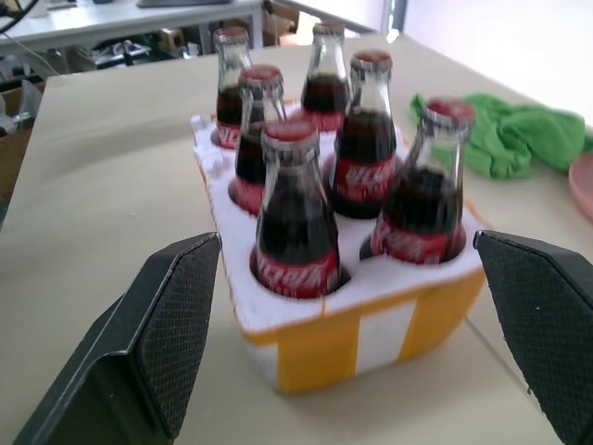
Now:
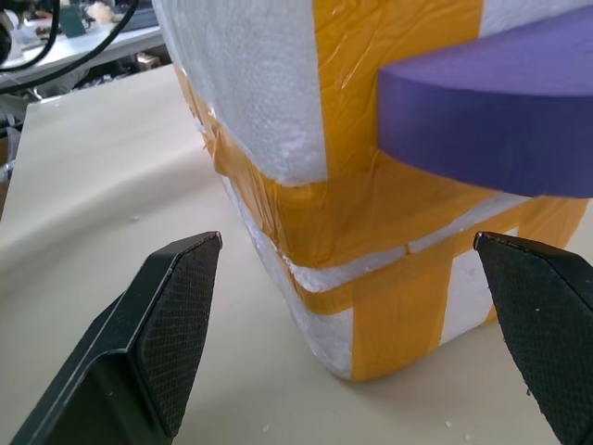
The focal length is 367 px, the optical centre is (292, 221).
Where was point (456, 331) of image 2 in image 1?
[369, 368]
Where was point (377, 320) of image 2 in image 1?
[299, 355]
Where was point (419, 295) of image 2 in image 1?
[333, 342]
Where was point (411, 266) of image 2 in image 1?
[325, 324]
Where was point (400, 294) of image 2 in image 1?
[317, 340]
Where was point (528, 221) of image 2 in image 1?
[423, 301]
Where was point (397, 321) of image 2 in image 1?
[316, 357]
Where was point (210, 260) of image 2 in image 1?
on the gripper
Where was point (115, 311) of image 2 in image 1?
on the gripper
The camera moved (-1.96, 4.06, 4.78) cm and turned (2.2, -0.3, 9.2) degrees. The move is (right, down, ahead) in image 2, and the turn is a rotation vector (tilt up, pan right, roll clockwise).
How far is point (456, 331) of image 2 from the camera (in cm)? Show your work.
In image 1: (369, 368)
Lens distortion: small
Without the rotation = (369, 368) rotated by (-2.2, 0.3, -9.2) degrees = (396, 370)
Parallax in x = 396 - 456 = -60 px
Pixels from centre = 396 - 292 = 104 px
Depth = (focal length · move right - pixels from centre · move ahead) / parallax = (367 · (-1.96) - 104 · 4.78) / (-60) = (-719.32 - 497.12) / (-60) = -1216.44 / (-60) = 20.3 cm
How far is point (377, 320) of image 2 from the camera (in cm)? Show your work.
In image 1: (299, 355)
Lens distortion: small
Without the rotation = (299, 355) rotated by (-2.2, 0.3, -9.2) degrees = (324, 368)
Parallax in x = 324 - 377 = -53 px
Pixels from centre = 324 - 292 = 32 px
Depth = (focal length · move right - pixels from centre · move ahead) / parallax = (367 · (-1.96) - 32 · 4.78) / (-53) = (-719.32 - 152.96) / (-53) = -872.28 / (-53) = 16.5 cm
